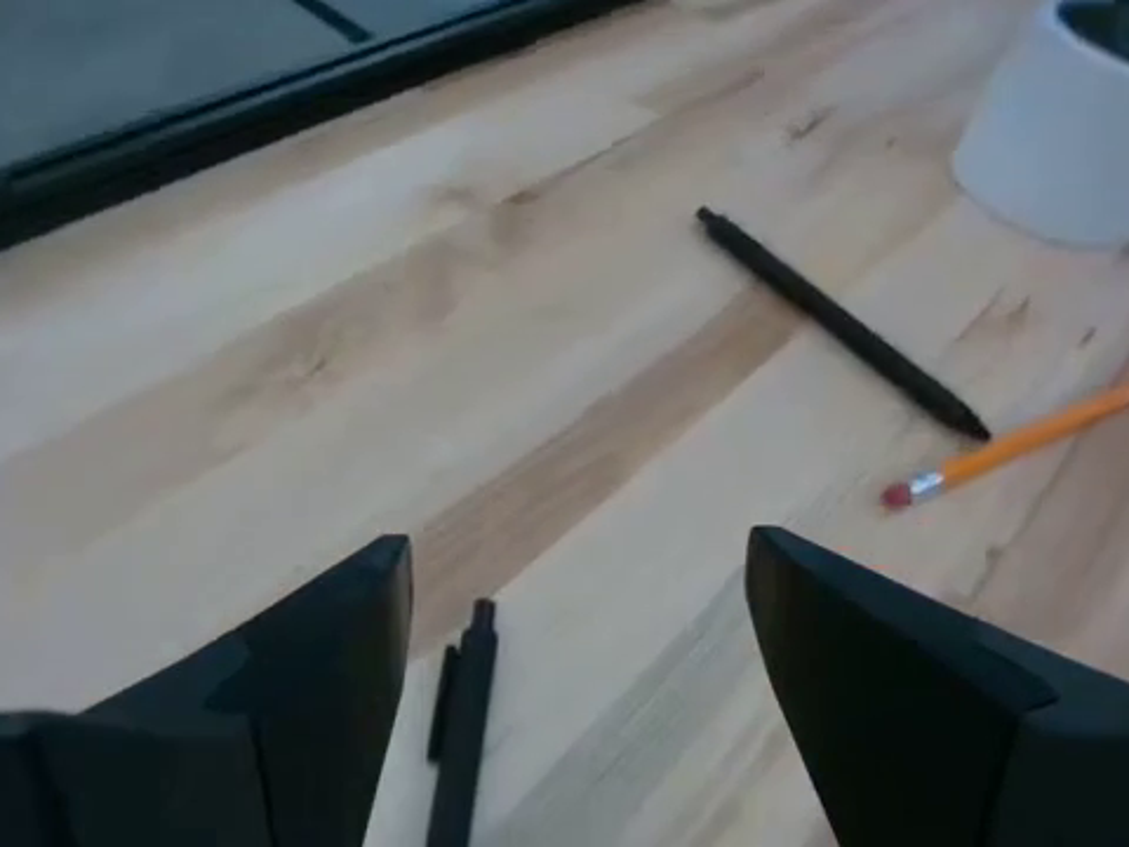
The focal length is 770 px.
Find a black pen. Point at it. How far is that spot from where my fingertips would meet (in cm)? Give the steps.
Where the fingertips would meet: pixel (577, 565), depth ≈ 11.0 cm
Black pen: pixel (777, 274), depth ≈ 31.1 cm
Forward = object depth - fingertip depth = 31.1 - 11.0 = 20.1 cm
Right of the fingertips ≈ 10.1 cm
Down from the fingertips ≈ -8.4 cm
Distance = sqrt(forward^2 + right^2 + down^2) = sqrt(20.1^2 + 10.1^2 + (-8.4)^2) = 24.0 cm
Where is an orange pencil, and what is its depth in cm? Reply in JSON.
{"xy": [1054, 427], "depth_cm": 27.6}
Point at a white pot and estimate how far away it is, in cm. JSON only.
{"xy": [1101, 137], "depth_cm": 31.8}
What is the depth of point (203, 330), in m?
0.274
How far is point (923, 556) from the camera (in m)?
0.242
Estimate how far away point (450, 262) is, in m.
0.307
